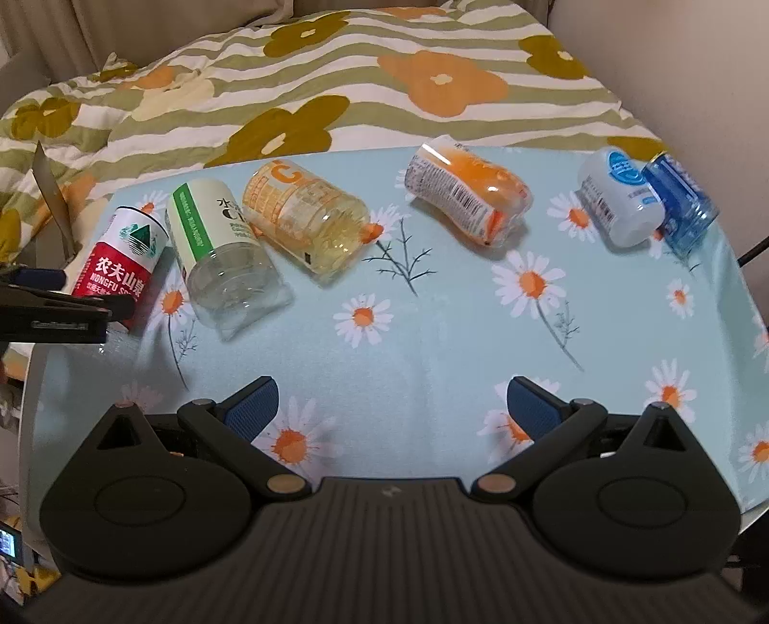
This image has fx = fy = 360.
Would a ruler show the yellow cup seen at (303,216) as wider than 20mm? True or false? True
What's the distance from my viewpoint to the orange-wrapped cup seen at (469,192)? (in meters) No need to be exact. 0.24m
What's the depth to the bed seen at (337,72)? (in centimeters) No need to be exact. 64cm
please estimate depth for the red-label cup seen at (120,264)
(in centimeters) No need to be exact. 22cm
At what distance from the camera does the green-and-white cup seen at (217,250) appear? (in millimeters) 207mm
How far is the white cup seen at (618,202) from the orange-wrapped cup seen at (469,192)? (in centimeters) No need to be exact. 14cm
